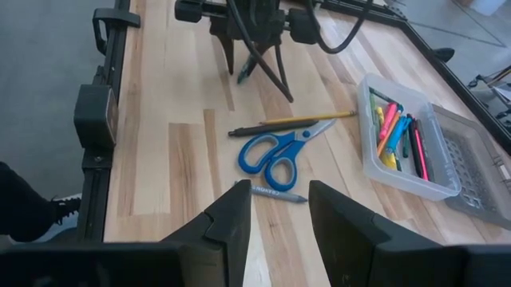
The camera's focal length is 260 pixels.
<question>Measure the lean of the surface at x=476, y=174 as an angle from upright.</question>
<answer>88 deg.</answer>
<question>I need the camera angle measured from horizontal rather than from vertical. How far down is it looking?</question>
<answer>49 deg.</answer>
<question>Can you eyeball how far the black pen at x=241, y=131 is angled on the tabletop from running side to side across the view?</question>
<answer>23 deg.</answer>
